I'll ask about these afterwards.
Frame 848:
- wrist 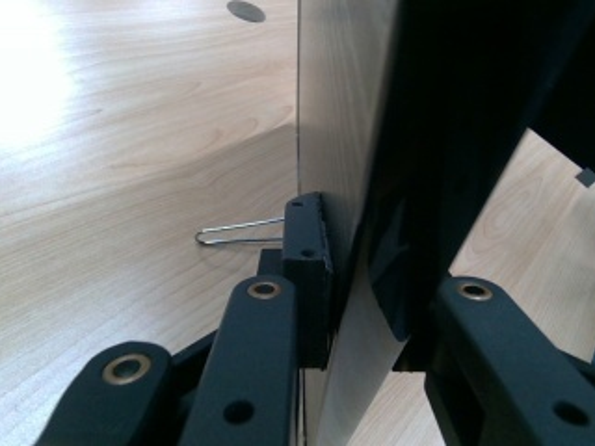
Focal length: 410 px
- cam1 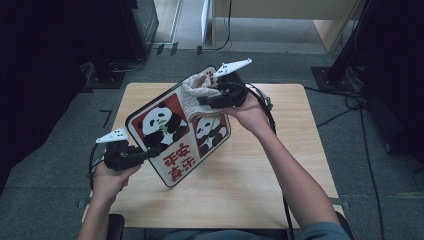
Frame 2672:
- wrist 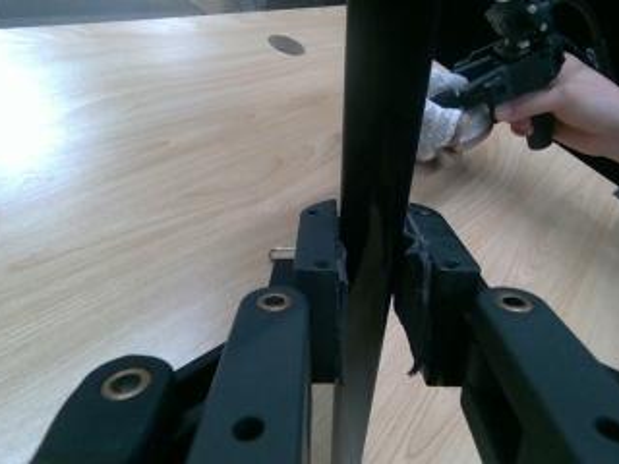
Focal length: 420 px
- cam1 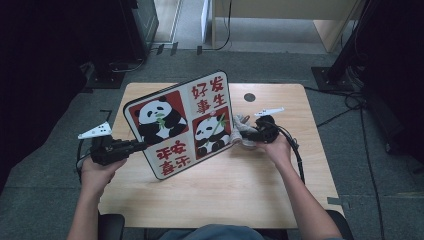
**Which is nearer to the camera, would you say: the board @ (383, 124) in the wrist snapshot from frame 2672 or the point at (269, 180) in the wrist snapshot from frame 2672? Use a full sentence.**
Comparing the board @ (383, 124) in the wrist snapshot from frame 2672 and the point at (269, 180) in the wrist snapshot from frame 2672, the smaller distance from the camera belongs to the board @ (383, 124) in the wrist snapshot from frame 2672.

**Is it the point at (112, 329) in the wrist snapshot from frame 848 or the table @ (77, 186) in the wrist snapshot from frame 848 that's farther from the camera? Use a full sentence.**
When the point at (112, 329) in the wrist snapshot from frame 848 and the table @ (77, 186) in the wrist snapshot from frame 848 are compared by camera distance, the farther is the table @ (77, 186) in the wrist snapshot from frame 848.

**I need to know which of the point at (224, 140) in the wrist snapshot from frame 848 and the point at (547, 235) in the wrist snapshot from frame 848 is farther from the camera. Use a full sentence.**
Of the point at (224, 140) in the wrist snapshot from frame 848 and the point at (547, 235) in the wrist snapshot from frame 848, the one with the larger depth is the point at (547, 235) in the wrist snapshot from frame 848.

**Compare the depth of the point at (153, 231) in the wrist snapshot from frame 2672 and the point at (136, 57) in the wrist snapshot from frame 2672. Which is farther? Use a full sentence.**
Comparing the point at (153, 231) in the wrist snapshot from frame 2672 with the point at (136, 57) in the wrist snapshot from frame 2672, the object at greater depth is the point at (136, 57) in the wrist snapshot from frame 2672.

